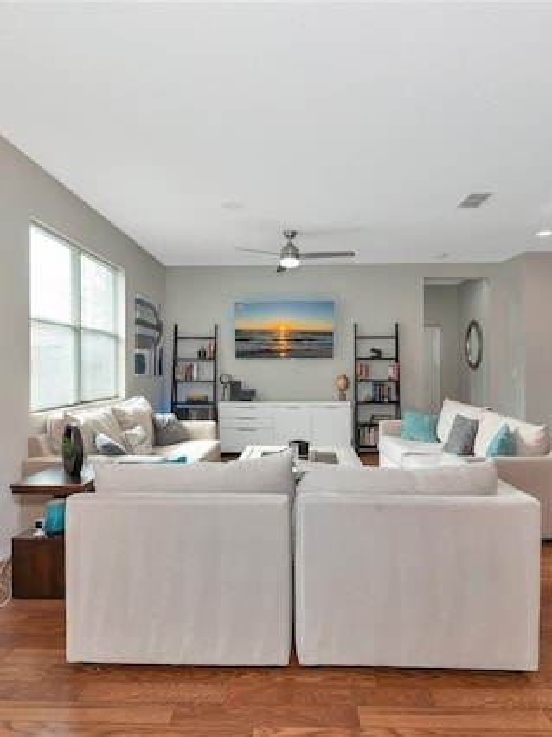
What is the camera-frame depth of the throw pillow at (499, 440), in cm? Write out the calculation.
Edge pixels: (503, 424), (503, 456)
Physical size parallel to the image plane ≈ 25.0 cm
Size in pixels = 456 − 424 = 32 px
Focal length ≈ 550 px
Distance from the camera = focal length × physical size ÷ size in pixels = 550 × 25.0 ÷ 32 = 429.7 cm
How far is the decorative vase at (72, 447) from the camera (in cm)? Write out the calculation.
Edge pixels: (73, 422), (72, 477)
Physical size parallel to the image plane ≈ 33.2 cm
Size in pixels = √((73 − 72)² + (477 − 422)²) = 55 px
Distance from the camera = focal length × physical size ÷ size in pixels = 550 × 33.2 ÷ 55 = 332.0 cm
